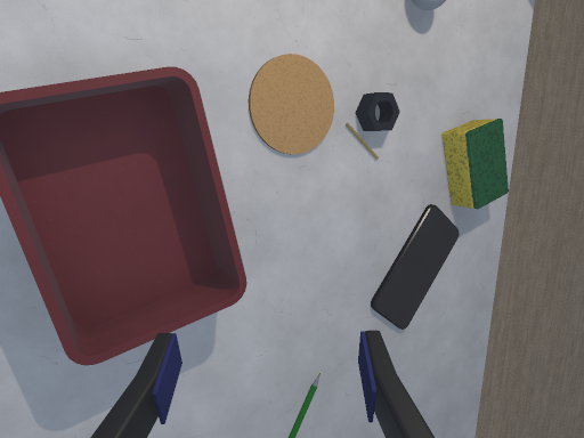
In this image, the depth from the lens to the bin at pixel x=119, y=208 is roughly 335 millimeters.
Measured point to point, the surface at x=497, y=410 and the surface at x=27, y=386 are 2629 millimeters apart.
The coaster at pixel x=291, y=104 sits 395 millimeters from the camera.
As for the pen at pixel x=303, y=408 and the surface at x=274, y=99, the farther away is the pen at pixel x=303, y=408.
